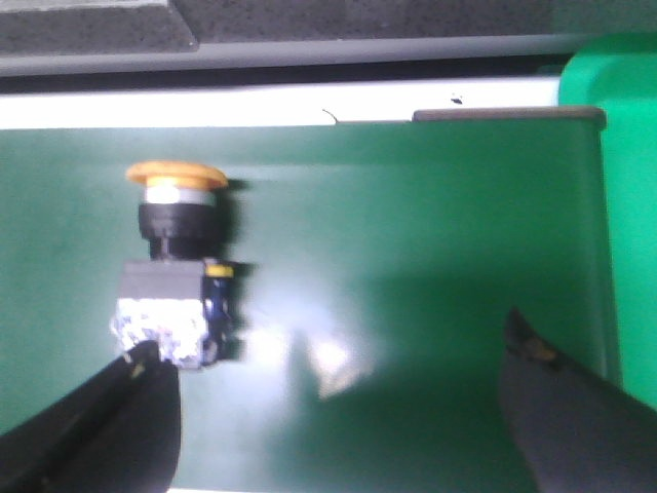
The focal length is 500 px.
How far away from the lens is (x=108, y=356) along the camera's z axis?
20.9 centimetres

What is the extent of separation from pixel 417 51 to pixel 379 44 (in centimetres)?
2.1

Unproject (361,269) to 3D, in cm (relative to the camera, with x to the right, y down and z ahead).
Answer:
(1.5, 1.4, 20.5)

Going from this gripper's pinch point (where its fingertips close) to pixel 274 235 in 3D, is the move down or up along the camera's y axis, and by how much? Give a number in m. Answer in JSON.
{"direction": "up", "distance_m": 0.031}

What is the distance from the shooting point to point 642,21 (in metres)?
0.22

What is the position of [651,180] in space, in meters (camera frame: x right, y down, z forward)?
(0.172, -0.029, 0.269)

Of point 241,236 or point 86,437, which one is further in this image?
point 241,236

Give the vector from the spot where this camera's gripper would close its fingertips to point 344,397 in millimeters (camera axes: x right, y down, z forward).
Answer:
(4, 31, 80)

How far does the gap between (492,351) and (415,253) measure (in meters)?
0.05

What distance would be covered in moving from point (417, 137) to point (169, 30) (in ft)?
0.40

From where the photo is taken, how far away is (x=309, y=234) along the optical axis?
21.0cm

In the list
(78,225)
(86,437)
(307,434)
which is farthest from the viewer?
(78,225)

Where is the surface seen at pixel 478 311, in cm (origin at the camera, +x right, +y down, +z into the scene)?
(6.0, 3.0, 19.8)

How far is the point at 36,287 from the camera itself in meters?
0.22

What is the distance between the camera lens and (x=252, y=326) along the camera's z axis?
20.5cm

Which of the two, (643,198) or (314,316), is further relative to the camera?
(643,198)

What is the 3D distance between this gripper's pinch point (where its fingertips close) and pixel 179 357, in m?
0.08

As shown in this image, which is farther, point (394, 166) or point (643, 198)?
point (643, 198)

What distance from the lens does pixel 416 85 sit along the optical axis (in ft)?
0.93

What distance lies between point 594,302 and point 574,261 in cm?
1.7

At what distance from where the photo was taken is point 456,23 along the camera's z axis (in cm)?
22.5

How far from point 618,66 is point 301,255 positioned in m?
0.19

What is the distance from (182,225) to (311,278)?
0.06 metres

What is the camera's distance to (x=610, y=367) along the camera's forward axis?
0.626 ft

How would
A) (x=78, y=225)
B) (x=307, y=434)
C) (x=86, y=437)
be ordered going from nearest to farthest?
1. (x=86, y=437)
2. (x=307, y=434)
3. (x=78, y=225)

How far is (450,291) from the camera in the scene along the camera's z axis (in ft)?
0.66

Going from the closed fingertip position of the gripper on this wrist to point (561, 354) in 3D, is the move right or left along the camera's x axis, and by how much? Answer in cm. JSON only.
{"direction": "right", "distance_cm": 4.2}
